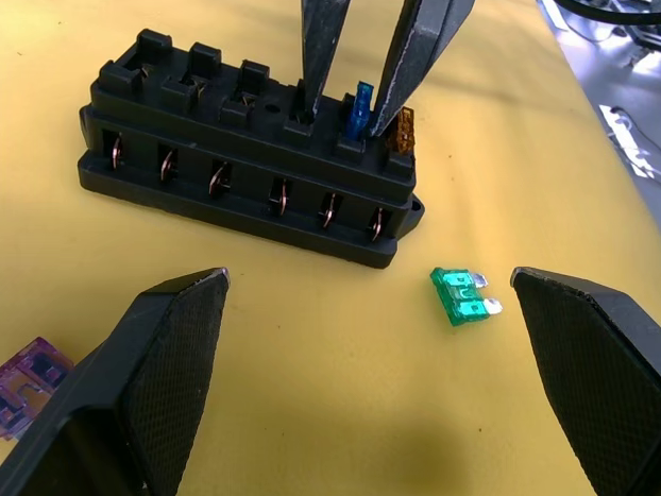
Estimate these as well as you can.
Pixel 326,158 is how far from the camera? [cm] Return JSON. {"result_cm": 11.8}
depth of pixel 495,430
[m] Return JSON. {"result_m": 0.104}
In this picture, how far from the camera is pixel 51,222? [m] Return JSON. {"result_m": 0.115}
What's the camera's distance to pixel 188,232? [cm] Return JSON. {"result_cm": 12.5}
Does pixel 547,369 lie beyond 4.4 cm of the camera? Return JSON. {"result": true}
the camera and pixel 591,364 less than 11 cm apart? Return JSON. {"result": true}
